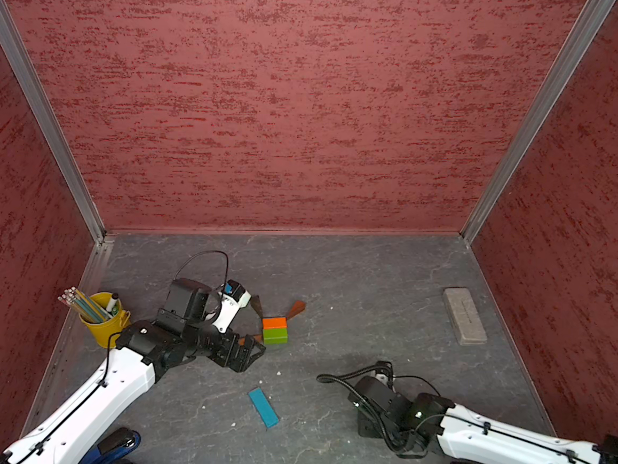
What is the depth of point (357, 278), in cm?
113.0
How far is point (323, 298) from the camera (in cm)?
107.6
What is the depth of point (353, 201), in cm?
115.9
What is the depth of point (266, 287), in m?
1.10
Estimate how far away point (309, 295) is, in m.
1.08
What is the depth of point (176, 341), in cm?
57.3
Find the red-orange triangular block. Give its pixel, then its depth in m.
(298, 306), 1.038 m
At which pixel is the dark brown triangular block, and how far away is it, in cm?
(256, 305), 103.5 cm
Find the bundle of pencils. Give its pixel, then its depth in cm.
(87, 307), 89.1 cm
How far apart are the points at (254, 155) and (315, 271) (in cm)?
37.3
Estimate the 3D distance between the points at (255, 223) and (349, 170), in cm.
33.8
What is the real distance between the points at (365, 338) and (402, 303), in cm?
16.3
